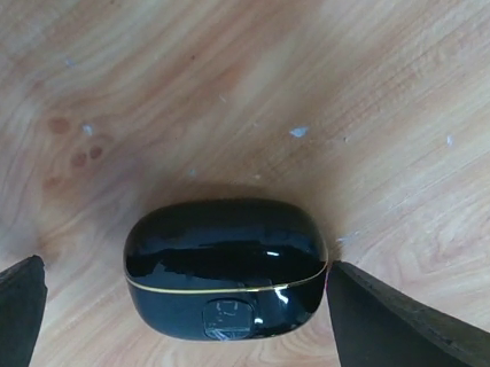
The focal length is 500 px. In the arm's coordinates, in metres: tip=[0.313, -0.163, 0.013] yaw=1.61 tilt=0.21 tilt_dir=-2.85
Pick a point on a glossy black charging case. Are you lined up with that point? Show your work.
Glossy black charging case: at (226, 255)
Where the gripper would land: (185, 269)
Error right in the picture ≈ 0.011 m
Error up in the picture ≈ 0.022 m
Picture right, in the arm's axes = (cos(yaw), sin(yaw)) = (cos(1.61), sin(1.61)) = (-0.039, 0.999)
Picture up, in the arm's axes = (-sin(yaw), cos(yaw)) = (-0.999, -0.039)
Move = error right × picture right + error up × picture up = 0.011 × (-0.039, 0.999) + 0.022 × (-0.999, -0.039) = (-0.022, 0.010) m
Target = tip + move = (0.313, -0.163) + (-0.022, 0.010) = (0.291, -0.153) m
Distance to move = √((-0.022)² + 0.010²) = 0.024 m
Lined up (within 0.02 m)? 0.024 ≥ 0.02, so no
